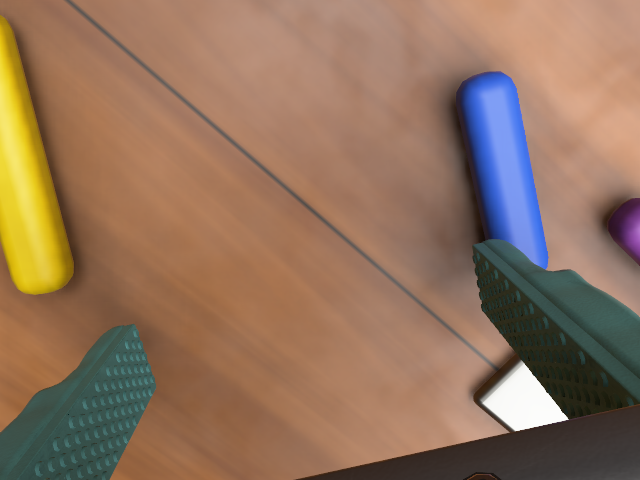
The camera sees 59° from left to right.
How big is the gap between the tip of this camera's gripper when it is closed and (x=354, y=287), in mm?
26

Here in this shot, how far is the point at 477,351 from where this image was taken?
0.210 m

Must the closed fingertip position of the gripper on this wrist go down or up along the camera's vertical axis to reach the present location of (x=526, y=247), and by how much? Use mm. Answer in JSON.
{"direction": "up", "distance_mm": 23}

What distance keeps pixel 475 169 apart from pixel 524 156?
15mm

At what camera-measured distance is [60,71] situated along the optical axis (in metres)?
0.182

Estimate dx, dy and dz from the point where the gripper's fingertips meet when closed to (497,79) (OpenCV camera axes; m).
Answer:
(0.057, -0.074, -0.014)

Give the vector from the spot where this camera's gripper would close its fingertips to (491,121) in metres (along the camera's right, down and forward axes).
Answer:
(0.055, -0.061, -0.013)

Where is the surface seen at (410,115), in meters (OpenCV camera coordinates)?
(0.030, -0.041, 0.188)

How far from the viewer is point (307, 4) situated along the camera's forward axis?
17.8cm

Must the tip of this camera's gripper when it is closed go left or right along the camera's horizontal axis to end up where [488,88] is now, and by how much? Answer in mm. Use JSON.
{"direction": "right", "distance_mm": 54}

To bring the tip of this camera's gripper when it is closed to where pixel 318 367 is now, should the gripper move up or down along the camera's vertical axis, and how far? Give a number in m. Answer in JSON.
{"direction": "down", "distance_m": 0.022}

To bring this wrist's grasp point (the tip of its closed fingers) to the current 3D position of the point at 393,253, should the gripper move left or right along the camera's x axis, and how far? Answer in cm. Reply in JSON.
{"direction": "right", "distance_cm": 2.9}

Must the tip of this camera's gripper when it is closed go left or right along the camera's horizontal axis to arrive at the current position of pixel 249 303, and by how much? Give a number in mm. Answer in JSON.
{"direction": "left", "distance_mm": 22}

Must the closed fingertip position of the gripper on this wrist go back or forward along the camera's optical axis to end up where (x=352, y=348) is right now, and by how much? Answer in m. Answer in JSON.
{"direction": "forward", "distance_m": 0.025}

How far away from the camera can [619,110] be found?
0.620 ft

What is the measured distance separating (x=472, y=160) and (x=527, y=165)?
17 millimetres

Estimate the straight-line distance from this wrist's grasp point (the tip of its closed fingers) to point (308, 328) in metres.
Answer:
0.023

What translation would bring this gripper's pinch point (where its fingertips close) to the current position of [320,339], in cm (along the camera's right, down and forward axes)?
(0.3, 1.1, 2.4)

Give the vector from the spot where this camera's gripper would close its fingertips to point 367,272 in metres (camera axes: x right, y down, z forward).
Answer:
(0.020, -0.014, 0.017)

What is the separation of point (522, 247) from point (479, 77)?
0.182 ft
